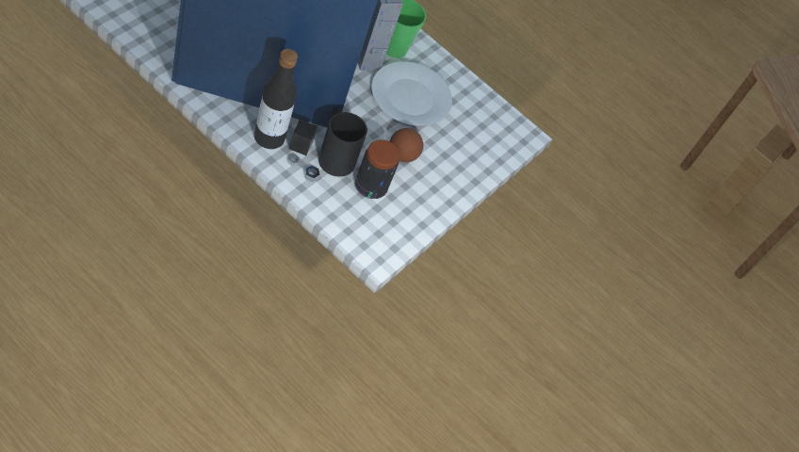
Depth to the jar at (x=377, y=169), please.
roughly 1.98 metres
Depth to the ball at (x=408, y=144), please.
roughly 2.07 metres
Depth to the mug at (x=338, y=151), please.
roughly 2.00 metres
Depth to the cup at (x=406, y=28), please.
roughly 2.18 metres
